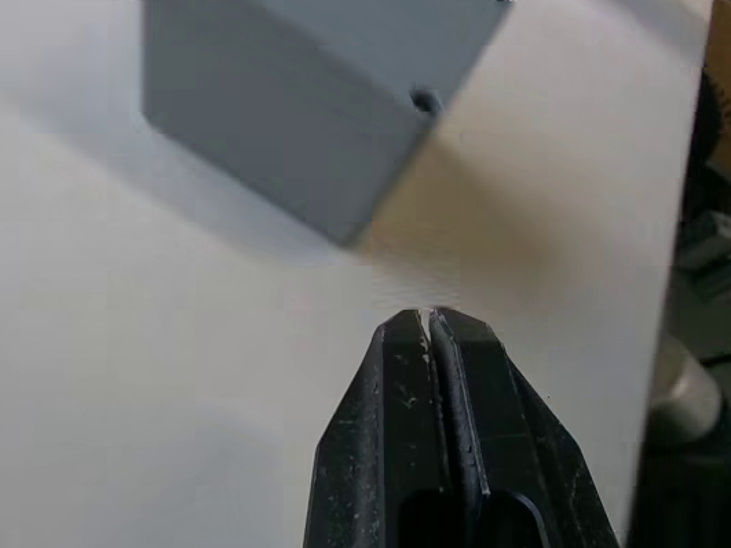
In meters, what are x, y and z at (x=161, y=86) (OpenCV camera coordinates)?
(-0.056, -0.051, 0.150)

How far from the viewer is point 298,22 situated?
120mm

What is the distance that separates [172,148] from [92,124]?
0.075ft

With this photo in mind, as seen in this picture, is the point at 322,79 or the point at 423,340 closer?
the point at 423,340

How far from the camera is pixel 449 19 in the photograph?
0.135 meters

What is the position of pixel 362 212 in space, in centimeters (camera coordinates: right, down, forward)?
(-0.1, -1.7, 15.4)

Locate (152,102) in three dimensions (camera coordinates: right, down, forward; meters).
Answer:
(-0.061, -0.049, 0.157)

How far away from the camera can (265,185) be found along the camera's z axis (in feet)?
0.536

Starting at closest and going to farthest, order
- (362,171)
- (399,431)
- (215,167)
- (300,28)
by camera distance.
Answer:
1. (399,431)
2. (300,28)
3. (362,171)
4. (215,167)

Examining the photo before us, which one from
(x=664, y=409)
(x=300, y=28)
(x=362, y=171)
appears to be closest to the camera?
(x=300, y=28)

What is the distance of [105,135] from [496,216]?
0.133 m

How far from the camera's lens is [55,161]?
0.496 feet

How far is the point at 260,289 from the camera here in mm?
156

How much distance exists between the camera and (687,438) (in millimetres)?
345

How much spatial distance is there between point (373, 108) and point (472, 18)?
0.038 m

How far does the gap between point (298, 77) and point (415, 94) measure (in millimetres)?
28

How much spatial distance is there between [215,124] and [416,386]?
0.111 metres

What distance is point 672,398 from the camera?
342 millimetres

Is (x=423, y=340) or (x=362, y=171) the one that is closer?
(x=423, y=340)

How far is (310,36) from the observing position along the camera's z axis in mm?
120

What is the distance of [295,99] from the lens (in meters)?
0.134

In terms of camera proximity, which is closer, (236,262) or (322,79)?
(322,79)

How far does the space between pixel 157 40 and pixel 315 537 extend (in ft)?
0.419
